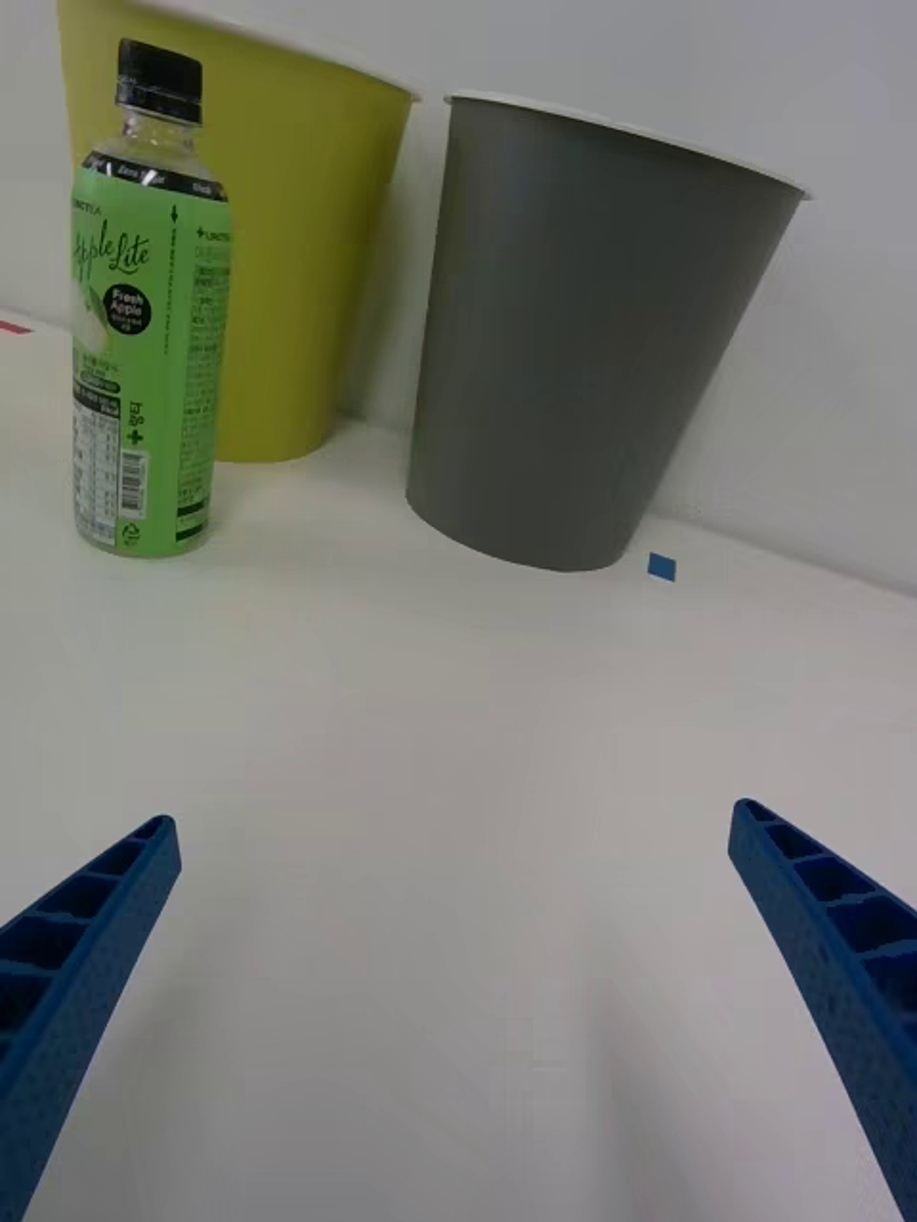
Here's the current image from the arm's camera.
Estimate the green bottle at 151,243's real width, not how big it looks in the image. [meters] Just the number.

0.060

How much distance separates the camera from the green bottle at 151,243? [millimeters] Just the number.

287

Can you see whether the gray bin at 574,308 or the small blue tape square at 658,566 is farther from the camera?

small blue tape square

